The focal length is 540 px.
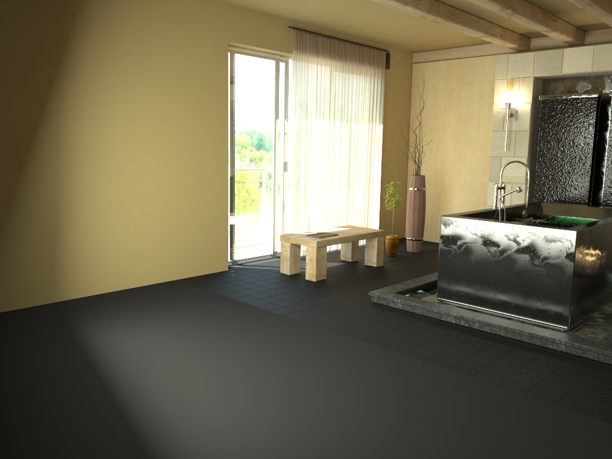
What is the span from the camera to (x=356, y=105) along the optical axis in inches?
266

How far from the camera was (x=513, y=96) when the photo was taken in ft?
20.8

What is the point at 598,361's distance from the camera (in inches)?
133

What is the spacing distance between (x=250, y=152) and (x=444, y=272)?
8.34 feet

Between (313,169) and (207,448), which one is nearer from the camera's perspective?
(207,448)

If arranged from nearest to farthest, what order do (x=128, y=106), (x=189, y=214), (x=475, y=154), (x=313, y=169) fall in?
(x=128, y=106), (x=189, y=214), (x=313, y=169), (x=475, y=154)

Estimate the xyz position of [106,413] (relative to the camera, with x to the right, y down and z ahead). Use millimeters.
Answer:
(-962, 885, 2595)

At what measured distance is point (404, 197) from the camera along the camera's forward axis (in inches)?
309

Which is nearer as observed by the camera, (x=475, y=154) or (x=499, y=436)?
(x=499, y=436)

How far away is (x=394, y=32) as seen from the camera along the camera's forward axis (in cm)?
630

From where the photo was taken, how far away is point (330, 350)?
3464mm

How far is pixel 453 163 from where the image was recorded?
732cm

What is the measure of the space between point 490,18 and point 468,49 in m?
1.47

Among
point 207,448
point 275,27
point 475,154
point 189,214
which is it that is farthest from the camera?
point 475,154

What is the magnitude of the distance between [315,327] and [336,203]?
302 cm

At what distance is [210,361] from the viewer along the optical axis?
3238 millimetres

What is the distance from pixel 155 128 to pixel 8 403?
280 cm

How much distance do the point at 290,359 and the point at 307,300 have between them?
1.31 metres

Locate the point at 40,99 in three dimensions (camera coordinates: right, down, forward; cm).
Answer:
(-203, -100, 410)

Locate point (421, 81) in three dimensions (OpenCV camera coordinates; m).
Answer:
(1.62, -2.09, 7.54)

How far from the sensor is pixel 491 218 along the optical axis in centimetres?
497

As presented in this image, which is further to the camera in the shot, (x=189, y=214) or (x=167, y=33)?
(x=189, y=214)

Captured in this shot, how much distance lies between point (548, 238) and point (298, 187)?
118 inches
